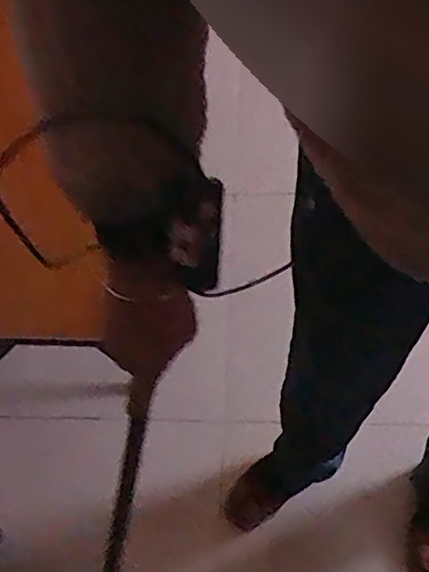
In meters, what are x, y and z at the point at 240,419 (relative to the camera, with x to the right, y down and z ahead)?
(0.053, 0.276, 1.252)

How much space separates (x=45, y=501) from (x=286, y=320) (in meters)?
0.59

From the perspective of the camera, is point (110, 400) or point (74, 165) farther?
point (110, 400)

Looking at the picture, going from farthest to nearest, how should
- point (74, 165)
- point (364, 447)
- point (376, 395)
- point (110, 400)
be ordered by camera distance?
point (110, 400)
point (364, 447)
point (376, 395)
point (74, 165)

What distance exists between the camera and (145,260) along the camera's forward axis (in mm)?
444

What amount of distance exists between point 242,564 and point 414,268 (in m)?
0.74

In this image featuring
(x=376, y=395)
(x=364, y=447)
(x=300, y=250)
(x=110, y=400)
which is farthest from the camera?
(x=110, y=400)

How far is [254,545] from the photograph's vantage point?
1.05 metres

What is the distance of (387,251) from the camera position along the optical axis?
50.3 cm

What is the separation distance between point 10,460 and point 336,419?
2.067ft

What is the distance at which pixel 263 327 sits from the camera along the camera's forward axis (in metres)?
1.27

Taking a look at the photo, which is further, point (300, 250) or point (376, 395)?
point (376, 395)

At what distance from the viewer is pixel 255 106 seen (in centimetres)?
84.5

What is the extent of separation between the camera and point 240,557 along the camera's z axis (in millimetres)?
1034

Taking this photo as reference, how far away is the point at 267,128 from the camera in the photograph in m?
0.87

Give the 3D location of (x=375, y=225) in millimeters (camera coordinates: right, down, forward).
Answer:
(126, -44, 500)

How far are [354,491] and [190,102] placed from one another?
879 millimetres

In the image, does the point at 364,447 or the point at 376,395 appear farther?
the point at 364,447

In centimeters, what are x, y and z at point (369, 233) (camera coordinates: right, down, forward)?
(12.2, -3.8, 50.5)

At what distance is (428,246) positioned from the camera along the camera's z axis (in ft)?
1.60

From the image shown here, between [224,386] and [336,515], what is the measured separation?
334mm

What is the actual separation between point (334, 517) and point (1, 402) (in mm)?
687

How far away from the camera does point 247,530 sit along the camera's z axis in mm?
1040
